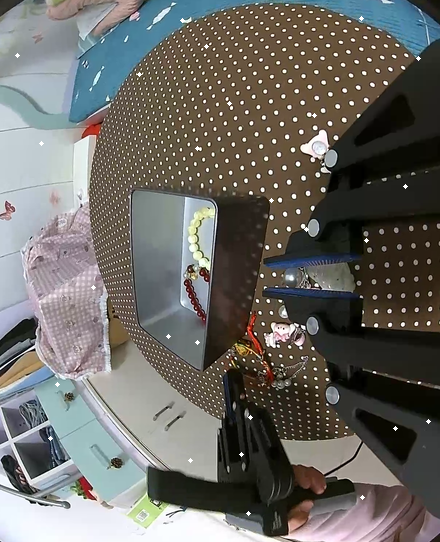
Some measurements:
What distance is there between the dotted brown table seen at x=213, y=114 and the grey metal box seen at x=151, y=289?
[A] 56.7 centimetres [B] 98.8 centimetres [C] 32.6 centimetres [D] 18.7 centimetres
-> [D] 18.7 centimetres
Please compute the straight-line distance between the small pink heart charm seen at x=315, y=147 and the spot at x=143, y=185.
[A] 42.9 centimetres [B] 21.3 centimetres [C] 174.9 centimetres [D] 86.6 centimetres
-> [B] 21.3 centimetres
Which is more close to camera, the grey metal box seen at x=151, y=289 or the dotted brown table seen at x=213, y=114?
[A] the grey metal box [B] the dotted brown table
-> [B] the dotted brown table
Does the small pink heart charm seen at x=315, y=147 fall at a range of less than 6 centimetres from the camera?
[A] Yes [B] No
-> [B] No
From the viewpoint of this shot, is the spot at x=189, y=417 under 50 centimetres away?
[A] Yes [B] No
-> [B] No
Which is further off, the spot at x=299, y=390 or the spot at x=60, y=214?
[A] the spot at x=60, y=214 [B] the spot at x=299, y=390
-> [A] the spot at x=60, y=214
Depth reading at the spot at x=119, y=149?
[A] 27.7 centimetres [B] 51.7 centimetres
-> [A] 27.7 centimetres
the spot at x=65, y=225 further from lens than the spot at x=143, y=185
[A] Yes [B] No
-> [A] Yes
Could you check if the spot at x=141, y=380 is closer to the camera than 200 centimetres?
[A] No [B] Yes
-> [B] Yes
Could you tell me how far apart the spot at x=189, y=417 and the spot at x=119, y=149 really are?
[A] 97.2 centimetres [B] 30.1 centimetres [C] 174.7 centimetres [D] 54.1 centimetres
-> [A] 97.2 centimetres
